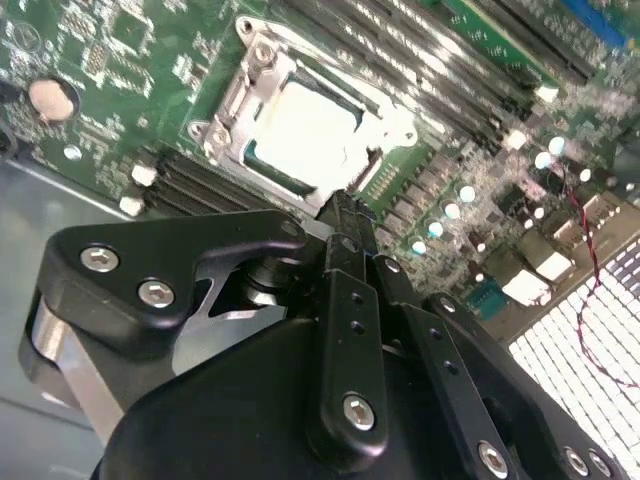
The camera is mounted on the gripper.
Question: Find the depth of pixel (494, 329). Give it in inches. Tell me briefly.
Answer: Somewhere near 9.7 inches.

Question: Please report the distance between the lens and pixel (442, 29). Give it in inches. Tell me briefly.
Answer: Somewhere near 7.0 inches.

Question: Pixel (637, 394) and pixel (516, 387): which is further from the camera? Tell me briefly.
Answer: It's pixel (637, 394).

